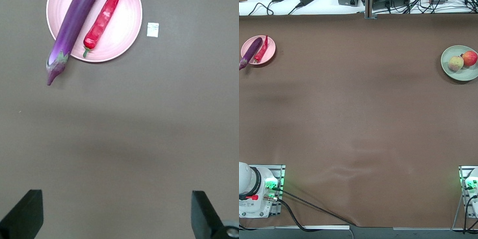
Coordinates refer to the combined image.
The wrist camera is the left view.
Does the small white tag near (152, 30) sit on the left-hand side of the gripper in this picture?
no
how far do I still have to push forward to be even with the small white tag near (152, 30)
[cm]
40.2 centimetres or so.
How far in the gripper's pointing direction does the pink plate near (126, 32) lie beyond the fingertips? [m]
Estimated 0.393 metres.
